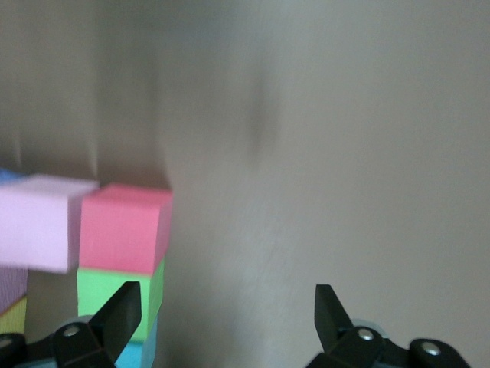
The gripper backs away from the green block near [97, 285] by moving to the right.
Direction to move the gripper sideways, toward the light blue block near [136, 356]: left.
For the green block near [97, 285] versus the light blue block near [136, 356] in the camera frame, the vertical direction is up.
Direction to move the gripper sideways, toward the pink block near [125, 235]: left.
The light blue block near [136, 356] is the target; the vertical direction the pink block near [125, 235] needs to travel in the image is down.
